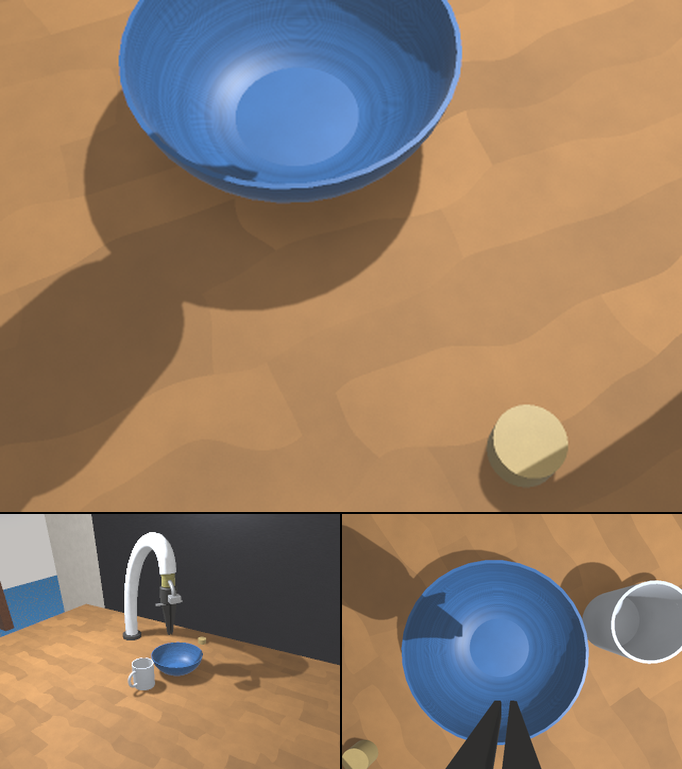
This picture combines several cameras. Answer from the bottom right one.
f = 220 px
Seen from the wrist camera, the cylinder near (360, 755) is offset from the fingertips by 20.7cm to the left.
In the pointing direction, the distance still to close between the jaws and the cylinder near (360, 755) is 11.9cm.
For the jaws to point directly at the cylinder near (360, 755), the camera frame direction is down.
